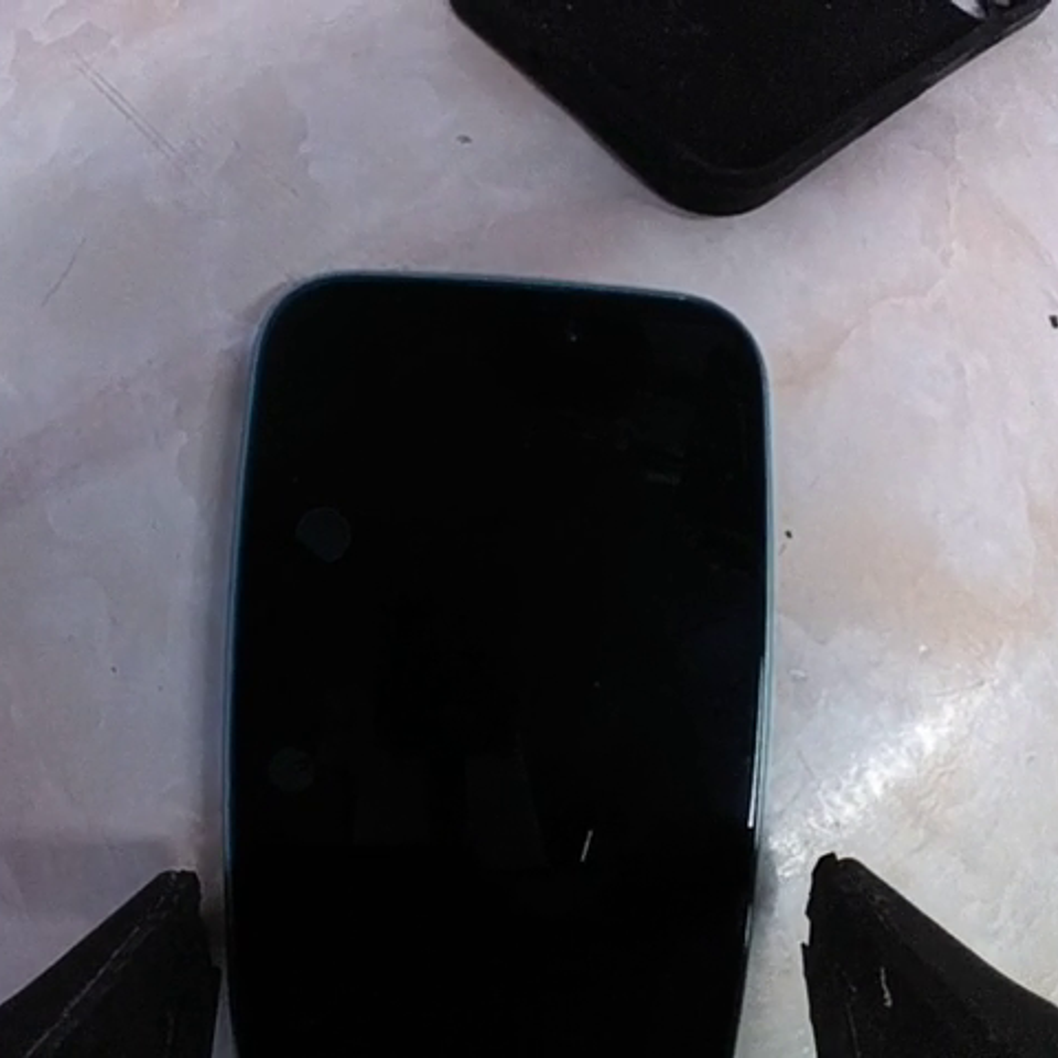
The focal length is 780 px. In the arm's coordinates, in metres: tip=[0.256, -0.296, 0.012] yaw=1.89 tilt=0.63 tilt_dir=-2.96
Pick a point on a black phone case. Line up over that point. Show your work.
Black phone case: at (719, 98)
Going straight down, the gripper lands at: (508, 915)
Error right in the image ~ 0.040 m
Error up in the image ~ 0.128 m
Image right, in the arm's axes = (cos(yaw), sin(yaw)) = (cos(1.89), sin(1.89)) = (-0.314, 0.949)
Image up, in the arm's axes = (-sin(yaw), cos(yaw)) = (-0.949, -0.314)
Move = error right * image right + error up * image up = 0.040 * (-0.314, 0.949) + 0.128 * (-0.949, -0.314) = (-0.134, -0.002) m
Target = tip + move = (0.256, -0.296) + (-0.134, -0.002) = (0.122, -0.298) m
Length of the move = sqrt((-0.134)**2 + (-0.002)**2) = 0.134 m
Lined up to begin with (within 0.02 m)? 0.134 >= 0.02, so no
